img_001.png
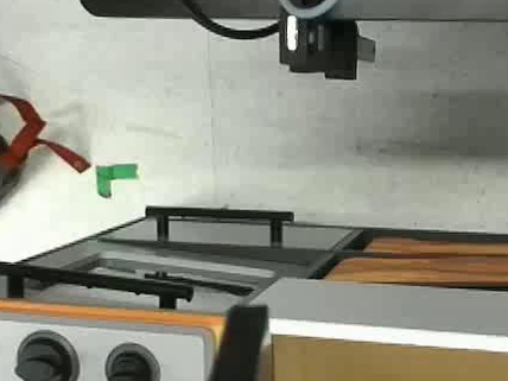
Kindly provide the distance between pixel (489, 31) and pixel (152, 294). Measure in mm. Around 645 millimetres
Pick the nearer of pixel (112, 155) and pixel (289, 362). Pixel (289, 362)
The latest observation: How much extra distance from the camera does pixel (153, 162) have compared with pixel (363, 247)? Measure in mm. Around 234 millimetres
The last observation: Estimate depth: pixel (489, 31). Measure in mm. Around 1223 millimetres
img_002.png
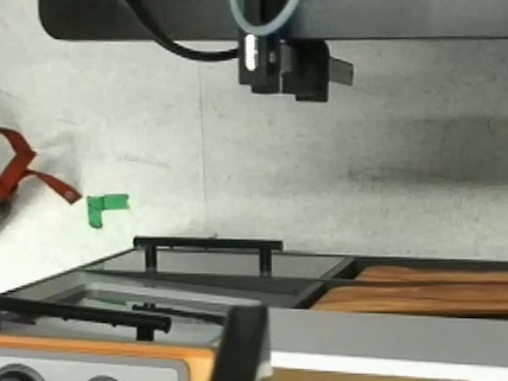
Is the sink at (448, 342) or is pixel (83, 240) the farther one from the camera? Pixel (83, 240)
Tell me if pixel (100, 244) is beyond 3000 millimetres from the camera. No
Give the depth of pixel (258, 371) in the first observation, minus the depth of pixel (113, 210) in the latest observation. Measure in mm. -1295 millimetres
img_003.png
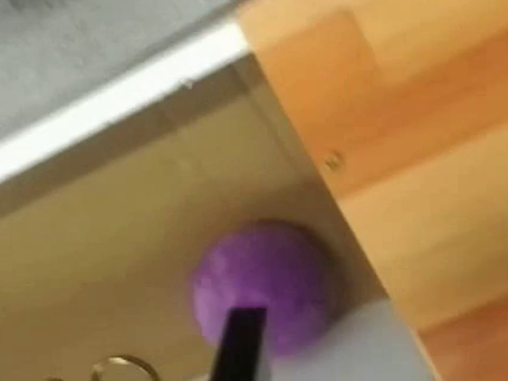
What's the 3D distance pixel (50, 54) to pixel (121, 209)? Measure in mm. Around 585 millimetres
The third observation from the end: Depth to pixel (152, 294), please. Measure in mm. Around 880 millimetres
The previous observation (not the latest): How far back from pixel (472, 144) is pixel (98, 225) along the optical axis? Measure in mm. Around 214 millimetres
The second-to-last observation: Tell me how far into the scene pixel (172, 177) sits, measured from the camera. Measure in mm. Around 1387 millimetres
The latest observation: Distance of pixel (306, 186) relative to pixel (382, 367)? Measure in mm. Around 100 millimetres
